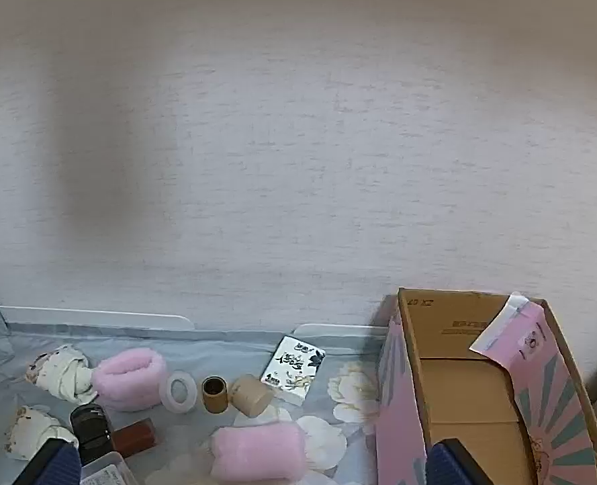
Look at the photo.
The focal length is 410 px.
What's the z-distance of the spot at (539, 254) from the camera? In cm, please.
34.8 cm.

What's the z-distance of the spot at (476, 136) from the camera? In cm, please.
29.8 cm.

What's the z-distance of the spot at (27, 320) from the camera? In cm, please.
38.8 cm.

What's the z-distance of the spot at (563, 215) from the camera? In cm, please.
32.2 cm.

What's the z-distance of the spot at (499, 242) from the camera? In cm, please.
34.7 cm.

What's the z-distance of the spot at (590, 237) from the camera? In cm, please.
32.8 cm.

